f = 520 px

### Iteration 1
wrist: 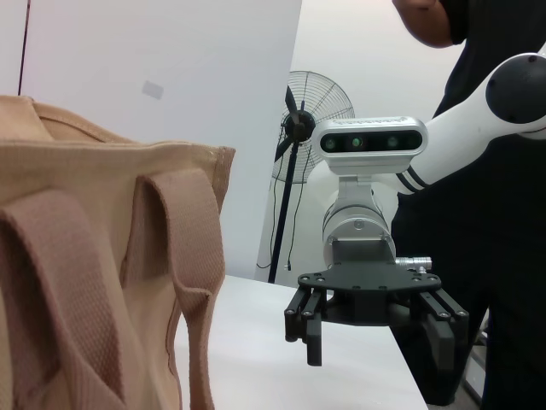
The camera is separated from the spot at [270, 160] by 32 inches.
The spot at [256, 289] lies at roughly 31 inches from the camera.
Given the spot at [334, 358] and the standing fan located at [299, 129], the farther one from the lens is the standing fan located at [299, 129].

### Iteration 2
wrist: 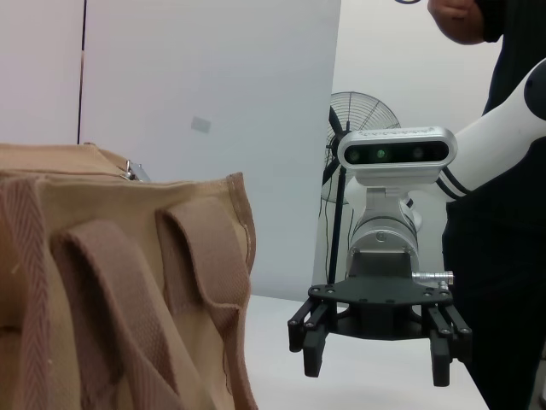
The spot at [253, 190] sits 33 inches from the camera.
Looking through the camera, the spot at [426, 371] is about 24 inches away.
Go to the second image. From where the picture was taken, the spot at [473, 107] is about 97 inches away.
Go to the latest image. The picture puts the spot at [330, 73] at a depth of 32 inches.
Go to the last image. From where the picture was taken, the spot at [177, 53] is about 32 inches away.
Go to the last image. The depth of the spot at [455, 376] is 24 inches.
